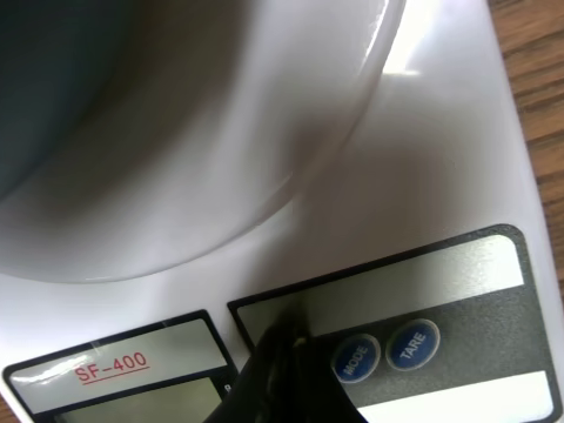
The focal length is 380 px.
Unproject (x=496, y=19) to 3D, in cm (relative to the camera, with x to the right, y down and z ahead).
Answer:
(5.2, -4.6, 9.0)

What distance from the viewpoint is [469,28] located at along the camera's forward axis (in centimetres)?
7.6

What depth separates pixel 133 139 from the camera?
9.0 cm

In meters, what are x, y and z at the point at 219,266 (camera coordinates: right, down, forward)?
(-0.015, 0.013, 0.093)

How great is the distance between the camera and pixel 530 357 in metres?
0.09

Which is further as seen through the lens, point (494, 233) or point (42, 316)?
point (42, 316)

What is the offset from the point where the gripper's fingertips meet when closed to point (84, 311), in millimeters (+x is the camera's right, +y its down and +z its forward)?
(-54, -7, 7)

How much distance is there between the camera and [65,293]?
102 millimetres

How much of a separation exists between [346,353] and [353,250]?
27 mm

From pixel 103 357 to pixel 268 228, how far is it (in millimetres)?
60

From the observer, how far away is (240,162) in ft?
0.28

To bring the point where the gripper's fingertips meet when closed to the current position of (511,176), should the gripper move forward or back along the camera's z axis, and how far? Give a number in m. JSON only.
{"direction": "back", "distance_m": 0.017}

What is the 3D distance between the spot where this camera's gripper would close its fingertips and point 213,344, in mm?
20

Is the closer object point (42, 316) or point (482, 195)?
point (482, 195)

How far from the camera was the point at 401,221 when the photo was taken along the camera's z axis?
0.08m

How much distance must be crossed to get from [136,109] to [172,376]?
0.07 meters

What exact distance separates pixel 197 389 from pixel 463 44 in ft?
0.35

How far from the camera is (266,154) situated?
0.09 metres

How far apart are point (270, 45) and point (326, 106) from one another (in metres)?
0.02

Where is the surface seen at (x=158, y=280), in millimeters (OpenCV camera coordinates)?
(-31, 17, 96)

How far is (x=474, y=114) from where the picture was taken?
0.08 m

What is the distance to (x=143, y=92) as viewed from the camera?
8.9 cm

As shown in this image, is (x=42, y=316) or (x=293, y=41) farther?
(x=42, y=316)

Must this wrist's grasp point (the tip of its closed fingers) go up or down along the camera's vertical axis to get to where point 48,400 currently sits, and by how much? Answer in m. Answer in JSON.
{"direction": "down", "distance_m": 0.021}
